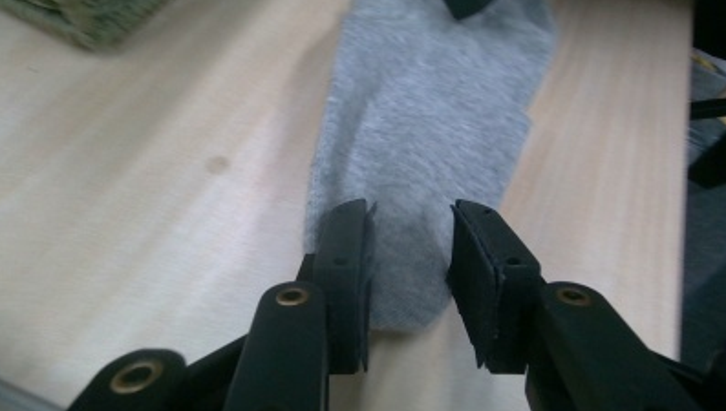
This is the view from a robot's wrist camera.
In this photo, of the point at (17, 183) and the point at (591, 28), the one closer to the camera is the point at (17, 183).
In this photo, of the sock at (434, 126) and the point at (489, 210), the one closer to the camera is the point at (489, 210).
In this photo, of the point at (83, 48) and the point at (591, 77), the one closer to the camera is the point at (83, 48).
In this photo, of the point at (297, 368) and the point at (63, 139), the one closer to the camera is the point at (297, 368).
